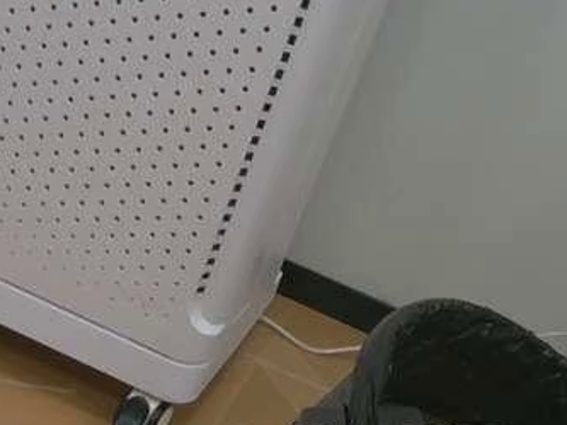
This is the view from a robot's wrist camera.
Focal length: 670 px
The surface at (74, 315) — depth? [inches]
Roughly 23.5 in
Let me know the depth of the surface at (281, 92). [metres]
Roughly 0.526 m
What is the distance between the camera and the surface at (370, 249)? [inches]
Roughly 40.4 in
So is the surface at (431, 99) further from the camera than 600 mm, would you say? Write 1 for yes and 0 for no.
1
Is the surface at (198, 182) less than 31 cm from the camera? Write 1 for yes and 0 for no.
0
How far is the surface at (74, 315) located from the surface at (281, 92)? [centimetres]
Roughly 26.9 cm
